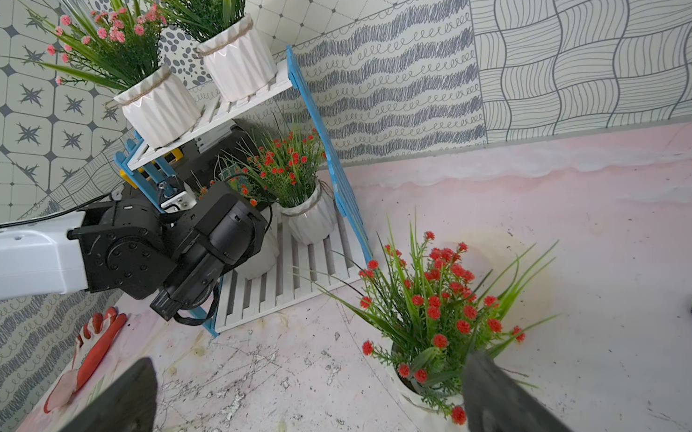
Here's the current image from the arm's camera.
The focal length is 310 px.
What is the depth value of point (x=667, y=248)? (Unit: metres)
Point (x=667, y=248) lies at roughly 0.390 metres from the camera.
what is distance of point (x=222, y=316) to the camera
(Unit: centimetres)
Point (x=222, y=316) sits 51.9 centimetres from the camera.
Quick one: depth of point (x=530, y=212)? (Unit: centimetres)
The estimated depth of point (x=530, y=212) from the camera is 47.8 centimetres.
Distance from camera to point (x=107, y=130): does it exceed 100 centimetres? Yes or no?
no
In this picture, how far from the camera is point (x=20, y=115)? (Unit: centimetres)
Point (x=20, y=115) has a depth from the camera of 56.4 centimetres.
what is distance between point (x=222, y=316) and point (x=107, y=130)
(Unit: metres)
A straight line from point (x=222, y=316) to point (x=107, y=130) would be 0.576 metres long.
